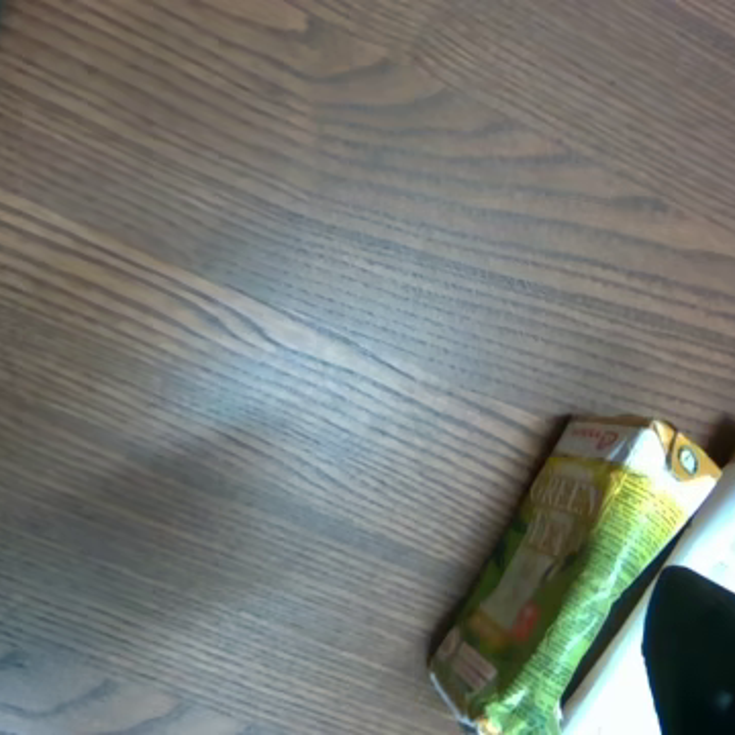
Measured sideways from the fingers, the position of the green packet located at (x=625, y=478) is 125 mm right.
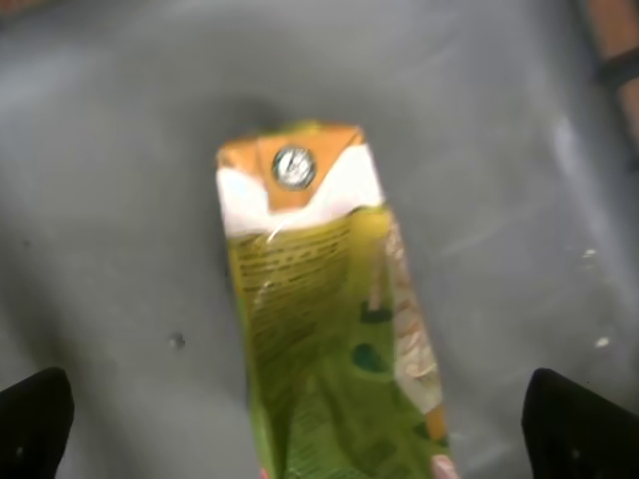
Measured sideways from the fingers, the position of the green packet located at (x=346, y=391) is 15 mm right.
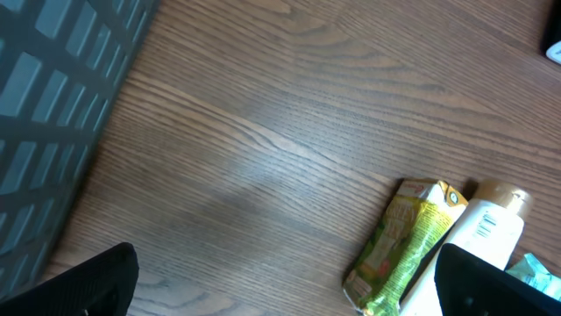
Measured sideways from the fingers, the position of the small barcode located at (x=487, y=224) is 196 mm right.
